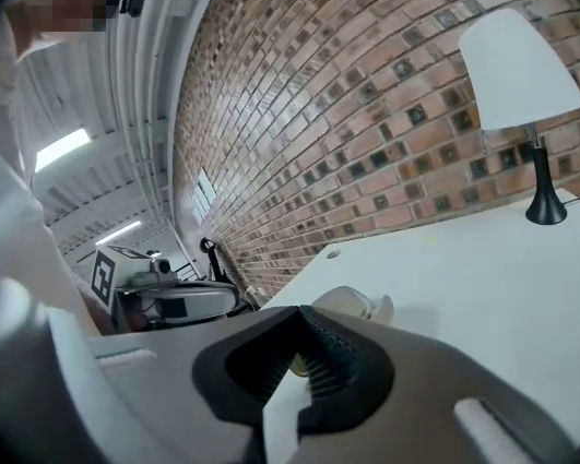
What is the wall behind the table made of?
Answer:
The wall is made of bricks.
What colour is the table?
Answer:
White
How far is it from point <170, 129> over to the spot at <354, 301>? [centimetres] Use a full sentence.
Answer:
The vector from point <170, 129> to the spot at <354, 301> has a length of 232.9 centimeters.
Which is farther away in this picture, the spot at <354, 301> or point <268, 245>? Use a full sentence.
Answer:
Of the spot at <354, 301> and point <268, 245>, the one farther from the camera is point <268, 245>.
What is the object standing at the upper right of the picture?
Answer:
A lamp
